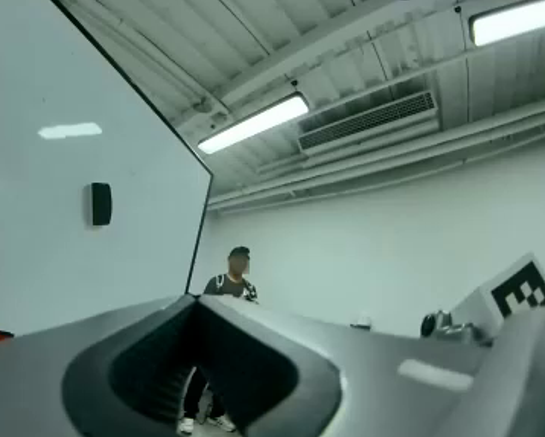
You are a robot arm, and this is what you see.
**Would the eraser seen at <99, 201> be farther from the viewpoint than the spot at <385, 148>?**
no

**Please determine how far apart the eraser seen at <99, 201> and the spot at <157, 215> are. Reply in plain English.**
228 mm or so.

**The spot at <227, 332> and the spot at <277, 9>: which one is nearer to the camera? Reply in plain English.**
The spot at <227, 332>, by the look of it.

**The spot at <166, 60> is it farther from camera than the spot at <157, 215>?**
yes

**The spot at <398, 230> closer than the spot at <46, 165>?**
no

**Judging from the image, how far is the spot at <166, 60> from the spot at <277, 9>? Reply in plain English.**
They're about 862 mm apart.

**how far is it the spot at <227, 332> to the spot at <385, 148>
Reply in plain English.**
It's about 2376 mm.

